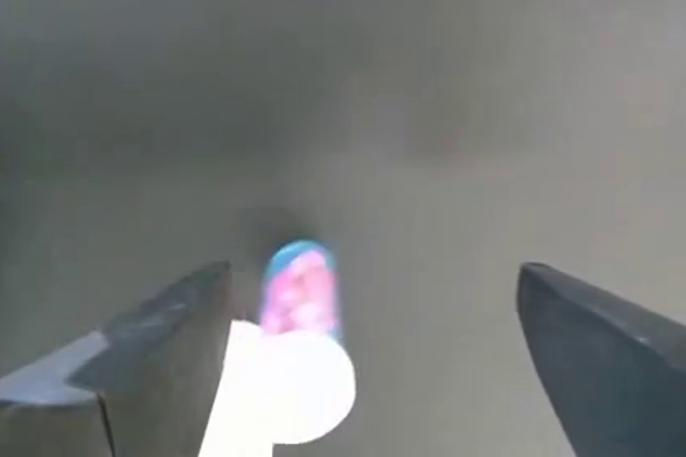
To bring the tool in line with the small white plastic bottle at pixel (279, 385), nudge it left.
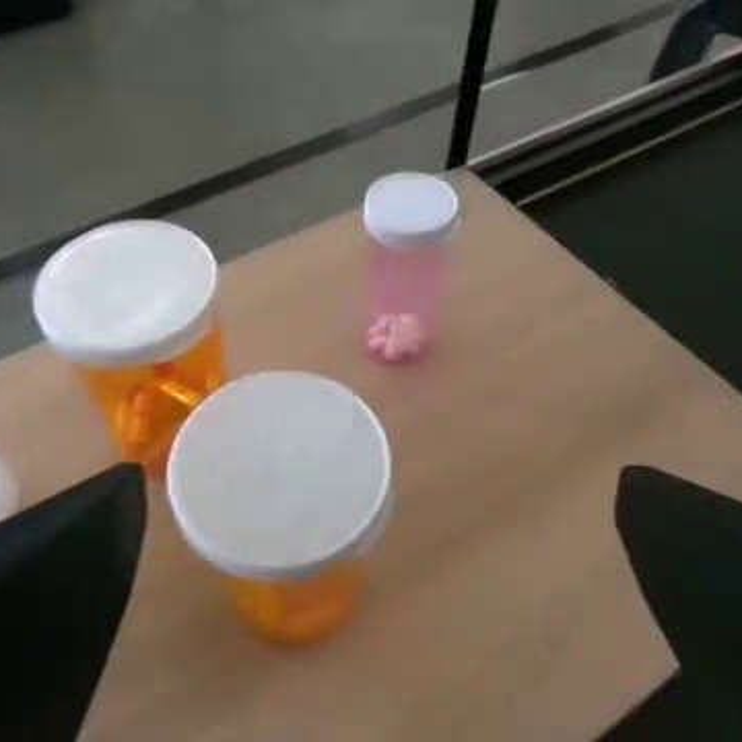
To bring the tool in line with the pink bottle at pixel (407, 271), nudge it right.
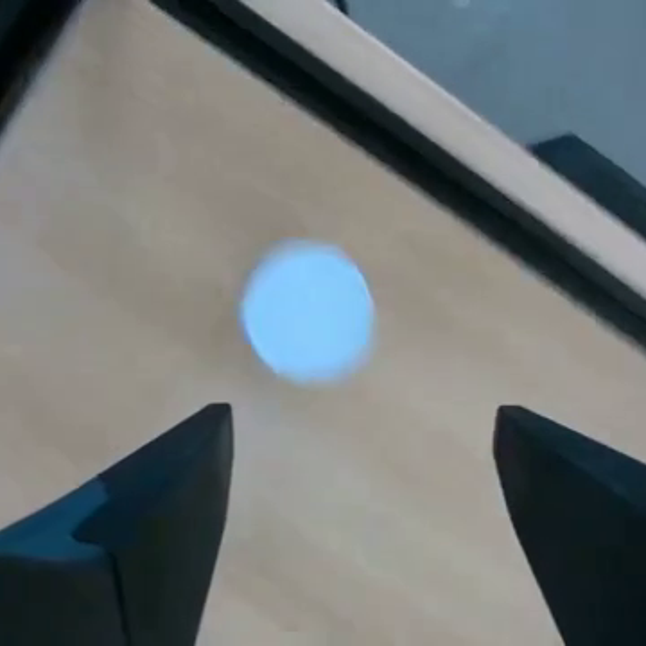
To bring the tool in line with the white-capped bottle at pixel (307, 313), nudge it left.
